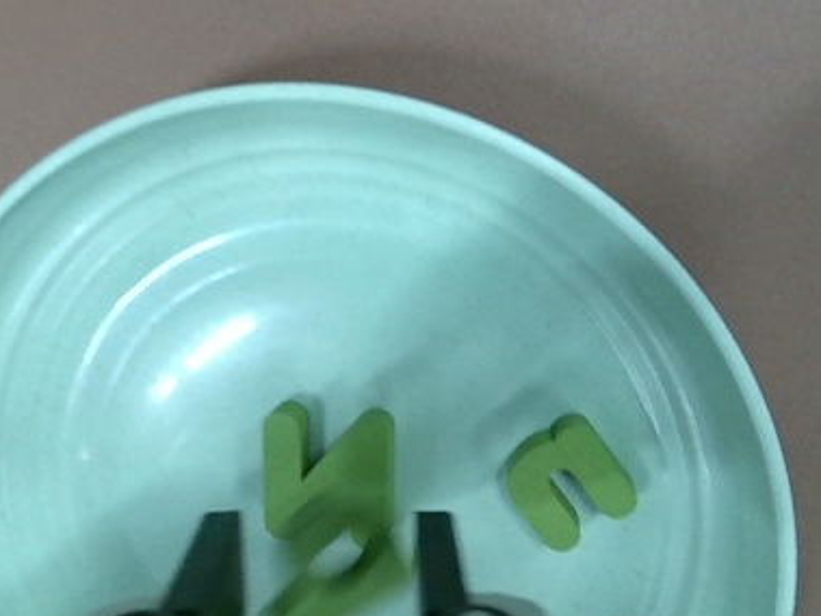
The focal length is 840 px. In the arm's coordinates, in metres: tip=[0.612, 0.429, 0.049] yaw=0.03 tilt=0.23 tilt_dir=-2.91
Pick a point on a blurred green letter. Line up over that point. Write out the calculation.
Blurred green letter: pixel (328, 593)
Where the gripper would land: (358, 495)
Offset right in the picture ≈ -0.007 m
Offset up in the picture ≈ -0.025 m
Picture right, in the arm's axes = (cos(yaw), sin(yaw)) = (cos(0.03), sin(0.03)) = (1.000, 0.030)
Picture up, in the arm's axes = (-sin(yaw), cos(yaw)) = (-0.030, 1.000)
Move = offset right × picture right + offset up × picture up = -0.007 × (1.000, 0.030) + (-0.025) × (-0.030, 1.000) = (-0.006, -0.025) m
Goal = tip + move = (0.612, 0.429) + (-0.006, -0.025) = (0.606, 0.404) m
Length of the move = √((-0.006)² + (-0.025)²) = 0.026 m
Lined up before moving (within 0.02 m)? 0.026 ≥ 0.02, so no
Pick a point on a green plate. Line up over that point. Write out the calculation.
Green plate: pixel (120, 287)
Where the gripper would land: (358, 495)
Offset right in the picture ≈ -0.058 m
Offset up in the picture ≈ 0.045 m
Picture right, in the arm's axes = (cos(yaw), sin(yaw)) = (cos(0.03), sin(0.03)) = (1.000, 0.030)
Picture up, in the arm's axes = (-sin(yaw), cos(yaw)) = (-0.030, 1.000)
Move = offset right × picture right + offset up × picture up = -0.058 × (1.000, 0.030) + 0.045 × (-0.030, 1.000) = (-0.059, 0.043) m
Goal = tip + move = (0.612, 0.429) + (-0.059, 0.043) = (0.553, 0.472) m
Length of the move = √((-0.059)² + 0.043²) = 0.073 m
Lined up before moving (within 0.02 m)? 0.073 ≥ 0.02, so no
